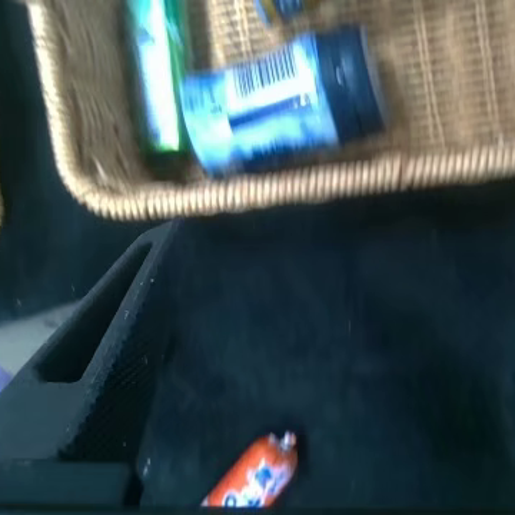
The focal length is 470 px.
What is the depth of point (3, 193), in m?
0.254
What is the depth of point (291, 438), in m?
0.246
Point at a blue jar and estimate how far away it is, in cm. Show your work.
Location: (288, 105)
Edge pixels: (189, 134), (375, 72)
Span in the image = √((375 - 189)² + (134 - 72)²) = 196 px
Real span ≈ 7.9 cm
Depth = focal length · real span / span in the image = 470 · 7.9 / 196 = 18.9 cm
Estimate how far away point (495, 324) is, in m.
0.238
